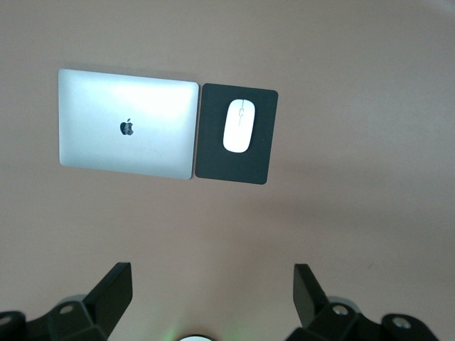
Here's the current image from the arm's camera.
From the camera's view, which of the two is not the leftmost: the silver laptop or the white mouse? the white mouse
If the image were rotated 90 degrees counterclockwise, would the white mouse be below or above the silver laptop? above
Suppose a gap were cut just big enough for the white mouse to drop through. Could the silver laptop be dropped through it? no
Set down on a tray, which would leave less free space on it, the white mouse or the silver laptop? the silver laptop
